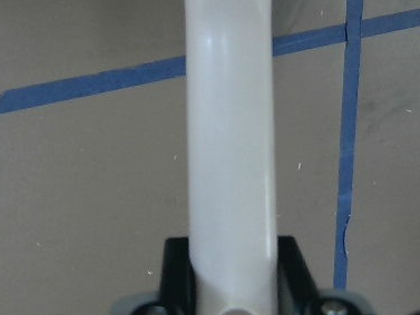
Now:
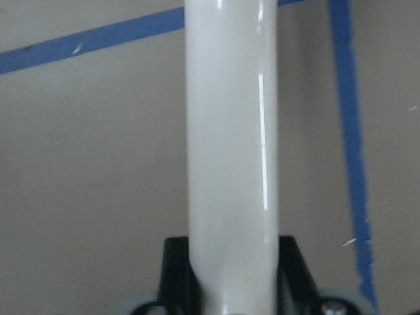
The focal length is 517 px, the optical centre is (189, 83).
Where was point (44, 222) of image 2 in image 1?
out of view
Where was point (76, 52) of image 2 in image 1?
out of view
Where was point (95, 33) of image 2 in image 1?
out of view
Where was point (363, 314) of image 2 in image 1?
on the gripper
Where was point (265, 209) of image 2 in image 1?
moved
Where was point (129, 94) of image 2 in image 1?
out of view
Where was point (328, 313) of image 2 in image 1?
on the gripper
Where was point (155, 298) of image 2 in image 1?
on the gripper
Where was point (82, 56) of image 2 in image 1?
out of view
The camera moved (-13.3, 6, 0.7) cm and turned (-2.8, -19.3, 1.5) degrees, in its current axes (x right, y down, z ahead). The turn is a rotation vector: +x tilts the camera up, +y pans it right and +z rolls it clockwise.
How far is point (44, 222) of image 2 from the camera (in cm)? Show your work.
In image 1: out of view, so can't triangulate
Depth: about 27.2 cm
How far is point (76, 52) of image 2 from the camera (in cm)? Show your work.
In image 1: out of view, so can't triangulate
Depth: about 23.6 cm
